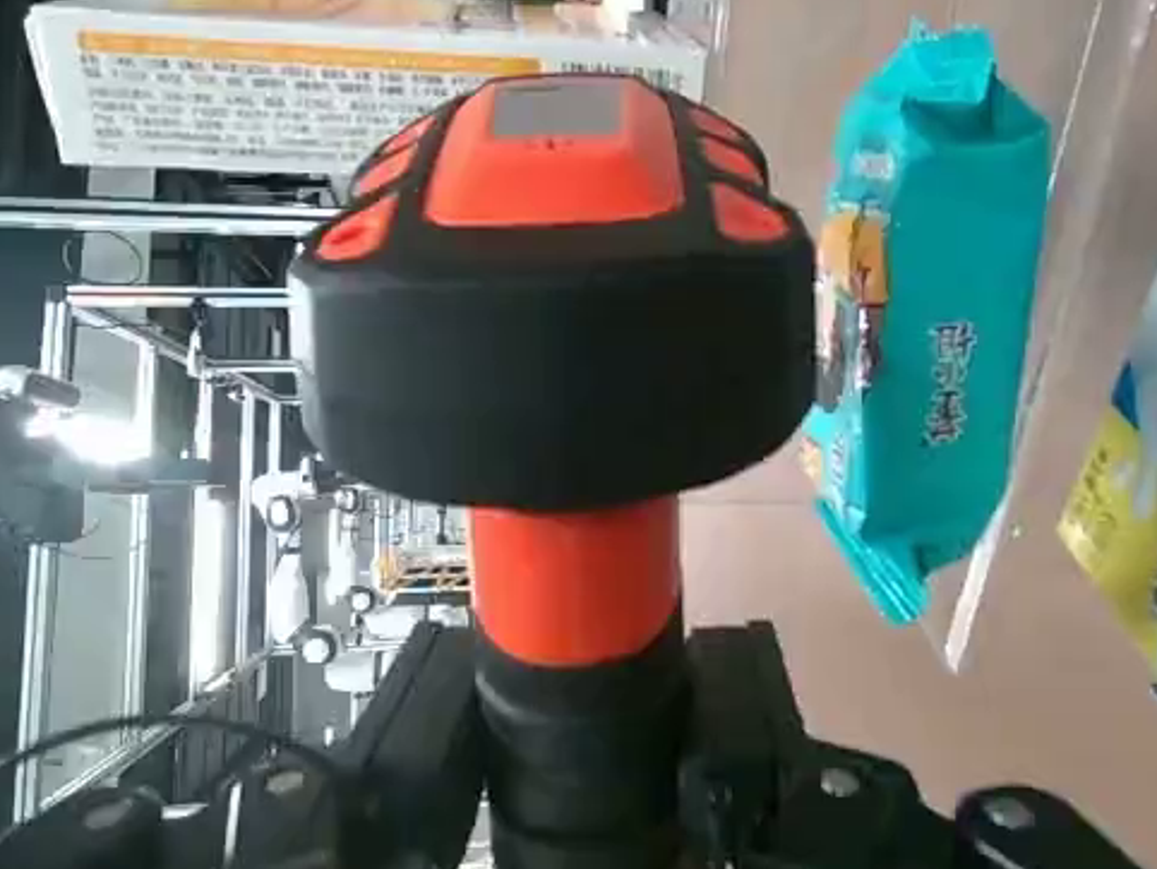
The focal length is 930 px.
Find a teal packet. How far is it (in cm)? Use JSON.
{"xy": [927, 318], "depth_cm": 18.7}
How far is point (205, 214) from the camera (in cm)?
151.4
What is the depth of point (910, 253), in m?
0.182
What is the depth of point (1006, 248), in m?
0.185
